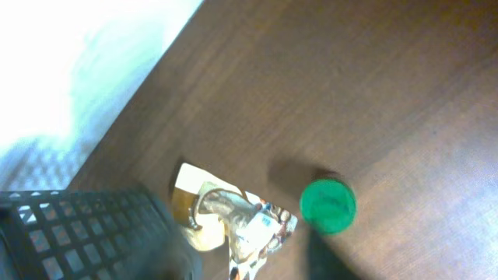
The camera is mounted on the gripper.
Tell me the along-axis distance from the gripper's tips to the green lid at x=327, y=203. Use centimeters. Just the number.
17.3
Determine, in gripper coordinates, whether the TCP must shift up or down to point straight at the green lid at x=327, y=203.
down
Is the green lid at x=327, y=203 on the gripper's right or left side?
right
